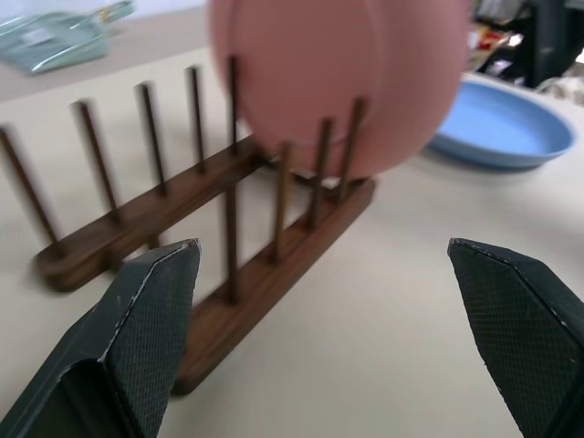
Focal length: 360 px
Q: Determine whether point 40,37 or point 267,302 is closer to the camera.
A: point 267,302
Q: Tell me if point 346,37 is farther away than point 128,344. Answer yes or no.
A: yes
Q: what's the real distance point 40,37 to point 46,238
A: 16 inches
